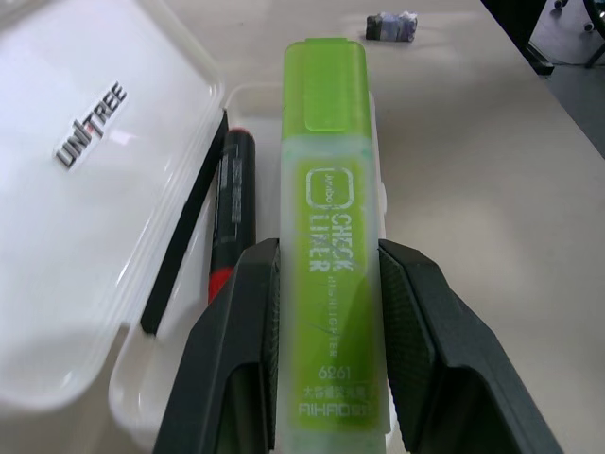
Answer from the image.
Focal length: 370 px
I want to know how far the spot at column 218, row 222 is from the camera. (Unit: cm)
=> Approximately 16.0 centimeters.
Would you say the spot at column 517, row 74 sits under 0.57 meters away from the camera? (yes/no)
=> Yes.
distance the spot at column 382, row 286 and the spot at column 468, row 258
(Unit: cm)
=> Approximately 9.1 centimeters.
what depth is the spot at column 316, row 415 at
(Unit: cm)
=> Approximately 7.8 centimeters.
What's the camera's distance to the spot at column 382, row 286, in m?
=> Approximately 0.085 meters.
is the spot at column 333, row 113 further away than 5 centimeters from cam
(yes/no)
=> Yes.
